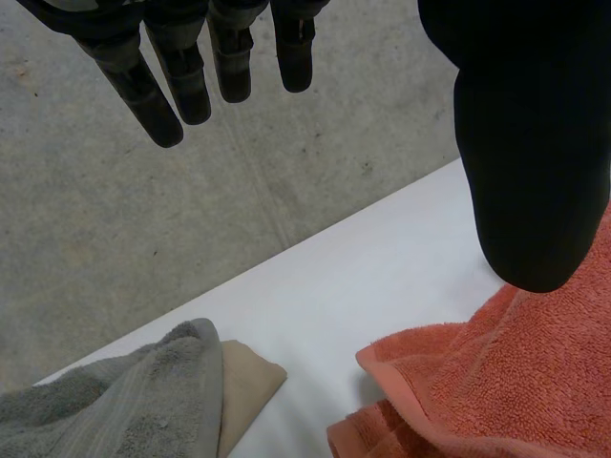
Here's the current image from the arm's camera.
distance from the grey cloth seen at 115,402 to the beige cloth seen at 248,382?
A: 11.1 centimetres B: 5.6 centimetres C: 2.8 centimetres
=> A: 11.1 centimetres
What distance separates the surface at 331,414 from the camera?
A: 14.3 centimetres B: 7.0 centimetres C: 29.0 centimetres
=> C: 29.0 centimetres
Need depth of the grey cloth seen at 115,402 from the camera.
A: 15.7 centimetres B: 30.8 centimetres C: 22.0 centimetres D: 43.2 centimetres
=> B: 30.8 centimetres
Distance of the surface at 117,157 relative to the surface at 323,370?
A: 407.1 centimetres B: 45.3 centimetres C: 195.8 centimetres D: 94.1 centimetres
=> B: 45.3 centimetres
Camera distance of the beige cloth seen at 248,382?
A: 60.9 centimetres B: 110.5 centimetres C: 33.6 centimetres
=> C: 33.6 centimetres
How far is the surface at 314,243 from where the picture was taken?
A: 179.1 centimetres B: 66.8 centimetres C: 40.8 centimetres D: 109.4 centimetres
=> B: 66.8 centimetres
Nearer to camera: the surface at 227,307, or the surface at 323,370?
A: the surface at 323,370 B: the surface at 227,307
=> A: the surface at 323,370
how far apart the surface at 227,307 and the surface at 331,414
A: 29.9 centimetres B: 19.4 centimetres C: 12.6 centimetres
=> A: 29.9 centimetres
